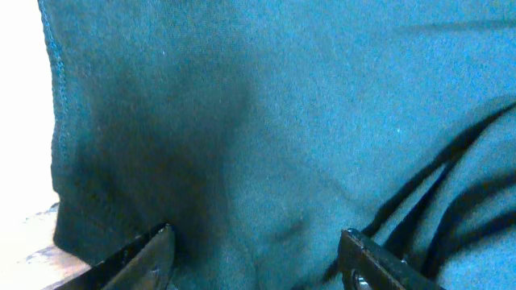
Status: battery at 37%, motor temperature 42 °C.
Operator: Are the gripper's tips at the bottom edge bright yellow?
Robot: No, the gripper's tips are black.
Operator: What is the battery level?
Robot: 37%
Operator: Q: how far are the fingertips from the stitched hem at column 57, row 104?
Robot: I'd put it at 9.1 cm.
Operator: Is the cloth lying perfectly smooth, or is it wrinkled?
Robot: The cloth is wrinkled, with raised folds toward the lower right.
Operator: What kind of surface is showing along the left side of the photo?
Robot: A pale, whitish surface
